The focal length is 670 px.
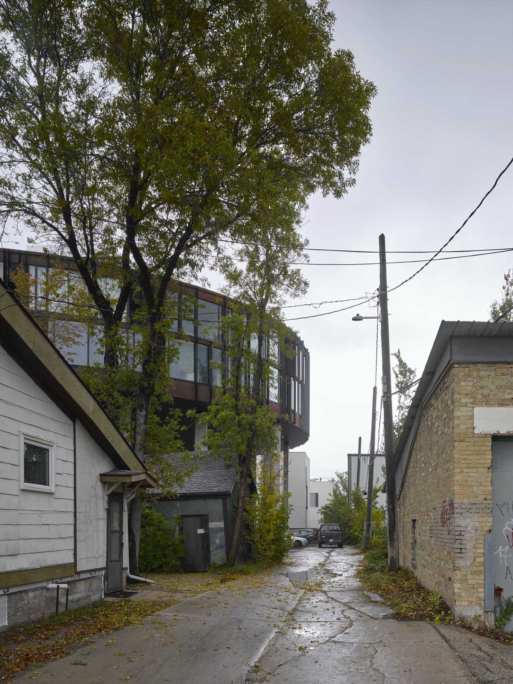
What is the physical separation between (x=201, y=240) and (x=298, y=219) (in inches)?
201

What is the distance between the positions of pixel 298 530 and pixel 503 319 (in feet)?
115

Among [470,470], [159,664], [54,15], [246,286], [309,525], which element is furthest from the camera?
[309,525]

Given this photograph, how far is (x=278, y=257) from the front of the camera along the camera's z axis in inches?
1005

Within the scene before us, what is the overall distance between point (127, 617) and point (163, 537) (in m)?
11.6

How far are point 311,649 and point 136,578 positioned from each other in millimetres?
8706

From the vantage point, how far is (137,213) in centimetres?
1638

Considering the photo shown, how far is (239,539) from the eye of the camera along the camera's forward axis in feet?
84.2

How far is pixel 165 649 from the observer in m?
9.02

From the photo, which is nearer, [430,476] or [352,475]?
[430,476]

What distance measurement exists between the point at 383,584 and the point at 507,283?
12.7 metres

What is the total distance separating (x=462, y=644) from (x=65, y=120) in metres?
13.4

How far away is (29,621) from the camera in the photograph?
10.3m

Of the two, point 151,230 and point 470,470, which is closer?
point 470,470

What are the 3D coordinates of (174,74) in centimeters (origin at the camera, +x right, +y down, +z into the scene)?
(-197, -643, 1598)

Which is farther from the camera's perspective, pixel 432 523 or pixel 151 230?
pixel 151 230

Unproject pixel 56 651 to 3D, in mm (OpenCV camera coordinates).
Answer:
(-2627, 4058, 8734)

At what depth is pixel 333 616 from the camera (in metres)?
12.4

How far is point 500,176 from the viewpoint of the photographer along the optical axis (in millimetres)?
10758

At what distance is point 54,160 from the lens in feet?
50.7

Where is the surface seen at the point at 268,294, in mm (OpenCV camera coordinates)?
(479, -1860, 25828)

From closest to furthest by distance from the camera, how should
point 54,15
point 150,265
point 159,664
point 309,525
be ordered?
point 159,664
point 54,15
point 150,265
point 309,525

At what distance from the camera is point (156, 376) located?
1897 cm
